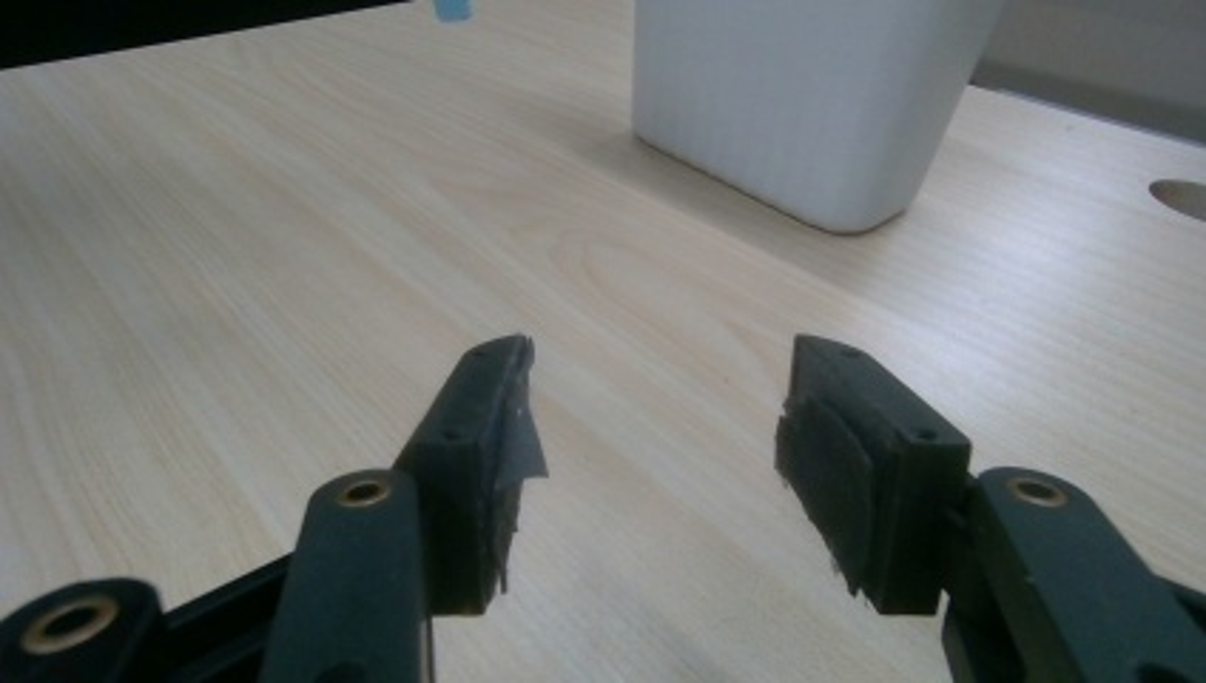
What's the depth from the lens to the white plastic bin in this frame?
23.3 centimeters
